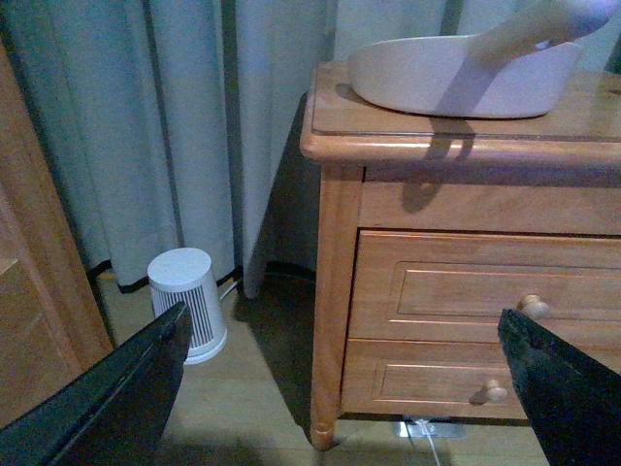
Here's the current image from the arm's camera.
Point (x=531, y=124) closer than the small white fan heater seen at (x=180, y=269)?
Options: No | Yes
Yes
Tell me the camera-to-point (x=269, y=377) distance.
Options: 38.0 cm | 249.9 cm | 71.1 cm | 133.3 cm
71.1 cm
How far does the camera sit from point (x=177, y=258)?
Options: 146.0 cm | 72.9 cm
72.9 cm
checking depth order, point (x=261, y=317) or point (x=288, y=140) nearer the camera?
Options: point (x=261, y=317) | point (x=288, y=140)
point (x=288, y=140)
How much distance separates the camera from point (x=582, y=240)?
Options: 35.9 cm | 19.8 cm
35.9 cm
